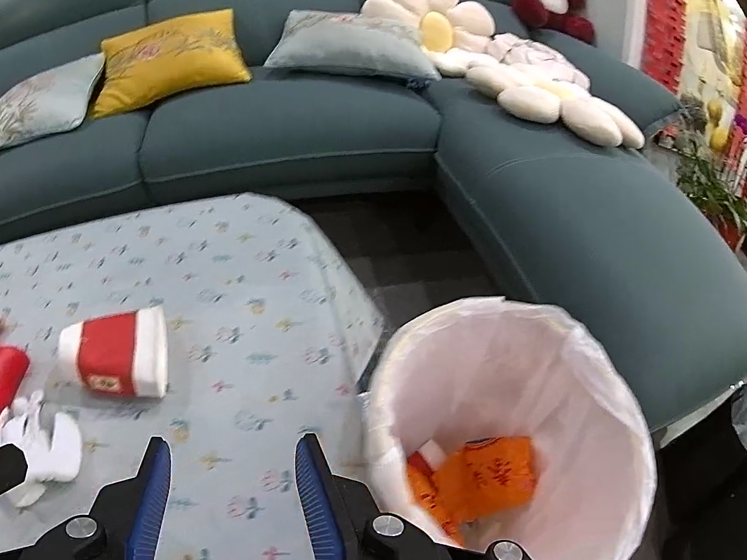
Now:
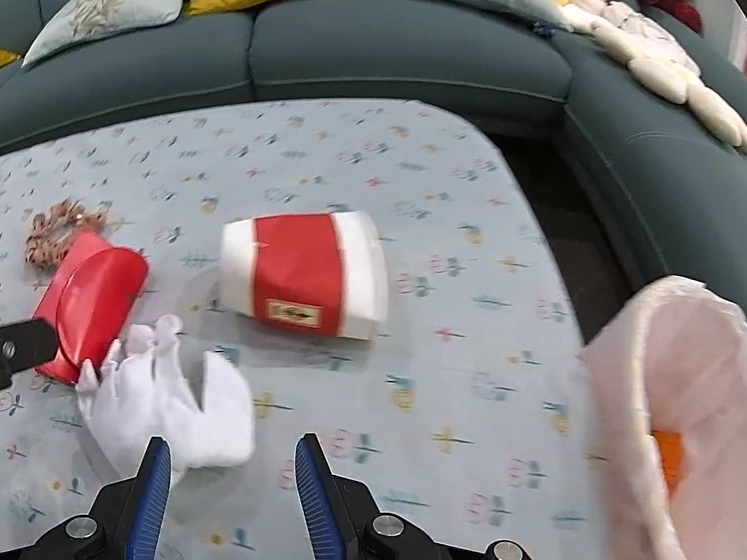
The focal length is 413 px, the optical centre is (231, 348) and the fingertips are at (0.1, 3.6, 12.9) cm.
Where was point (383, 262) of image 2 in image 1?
[165, 341]
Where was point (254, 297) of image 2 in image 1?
[80, 375]
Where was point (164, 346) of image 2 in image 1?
[32, 410]
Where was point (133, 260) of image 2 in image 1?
[18, 355]
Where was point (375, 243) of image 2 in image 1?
[161, 328]
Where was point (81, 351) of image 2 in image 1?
out of view
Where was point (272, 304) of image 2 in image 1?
[91, 378]
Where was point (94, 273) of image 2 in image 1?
out of view
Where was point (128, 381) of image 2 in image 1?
[7, 434]
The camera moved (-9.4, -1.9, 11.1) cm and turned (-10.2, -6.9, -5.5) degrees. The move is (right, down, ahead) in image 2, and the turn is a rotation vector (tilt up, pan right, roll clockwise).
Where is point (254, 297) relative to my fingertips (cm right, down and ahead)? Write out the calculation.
Match in image 1: (80, 375)
Lens distortion: too large to triangulate
Depth by eye ≈ 21.5 cm
Right of the camera = (x − centre x) × depth ÷ focal length = (254 − 231) × 21.5 ÷ 413 = 1.2 cm
Down from the camera = (y − centre y) × depth ÷ focal length = (297 − 348) × 21.5 ÷ 413 = -2.7 cm
Offset = (right, down, depth) − fingertips = (1.2, -2.7, 21.5) − (0.1, 3.6, 12.9) = (1.1, -6.3, 8.6) cm
If I closed now, would that point be between the fingertips? no
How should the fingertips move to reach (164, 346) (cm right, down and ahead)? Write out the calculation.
Match in image 1: (32, 410)
Lens distortion: too large to triangulate
Depth by eye ≈ 22.9 cm
Right of the camera = (x − centre x) × depth ÷ focal length = (164 − 231) × 22.9 ÷ 413 = -3.7 cm
Down from the camera = (y − centre y) × depth ÷ focal length = (346 − 348) × 22.9 ÷ 413 = -0.1 cm
Offset = (right, down, depth) − fingertips = (-3.7, -0.1, 22.9) − (0.1, 3.6, 12.9) = (-3.8, -3.7, 10.0) cm
If I closed now, would that point be between the fingertips? no
